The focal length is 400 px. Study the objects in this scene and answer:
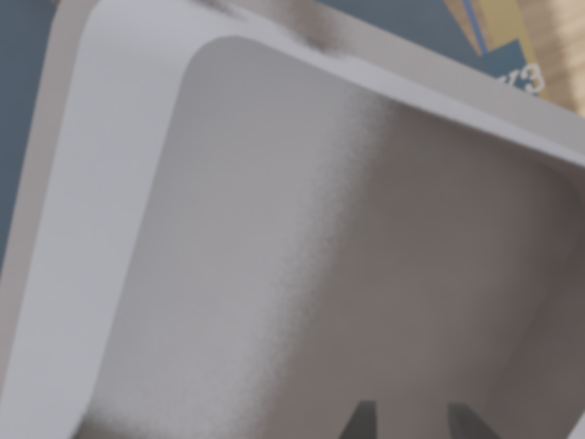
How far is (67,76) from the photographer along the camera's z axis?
0.12 m

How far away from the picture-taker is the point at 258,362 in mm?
177

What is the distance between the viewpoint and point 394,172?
5.88 inches

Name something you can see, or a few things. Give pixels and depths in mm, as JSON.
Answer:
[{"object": "bin", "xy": [289, 293], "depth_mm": 168}]

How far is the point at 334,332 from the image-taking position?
0.545 ft

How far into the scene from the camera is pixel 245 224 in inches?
6.58

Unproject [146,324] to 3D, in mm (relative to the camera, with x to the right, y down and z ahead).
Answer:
(-61, 47, 186)

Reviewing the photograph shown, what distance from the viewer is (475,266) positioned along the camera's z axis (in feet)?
0.48

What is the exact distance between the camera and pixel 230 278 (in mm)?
173

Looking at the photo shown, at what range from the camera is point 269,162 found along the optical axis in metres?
0.16
